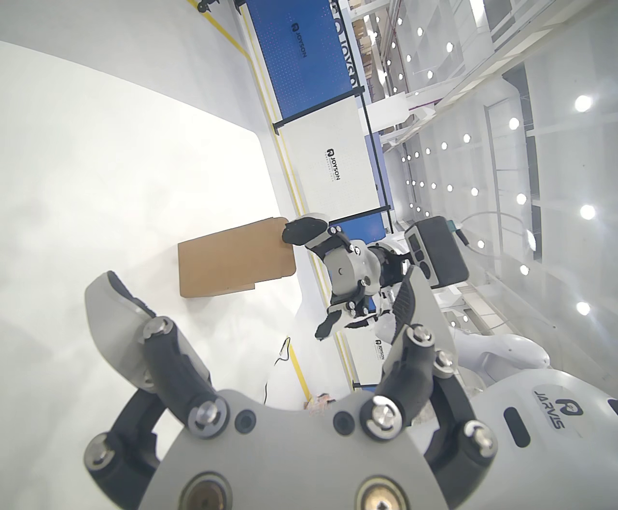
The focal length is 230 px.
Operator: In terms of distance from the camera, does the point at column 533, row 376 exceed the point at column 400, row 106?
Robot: Nope.
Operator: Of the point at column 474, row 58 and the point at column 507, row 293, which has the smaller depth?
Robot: The point at column 474, row 58.
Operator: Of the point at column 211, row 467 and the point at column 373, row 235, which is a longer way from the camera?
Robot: The point at column 373, row 235.
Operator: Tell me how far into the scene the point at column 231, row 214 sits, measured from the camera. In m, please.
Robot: Approximately 0.50 meters.
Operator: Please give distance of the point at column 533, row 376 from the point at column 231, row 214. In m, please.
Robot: Approximately 0.65 meters.
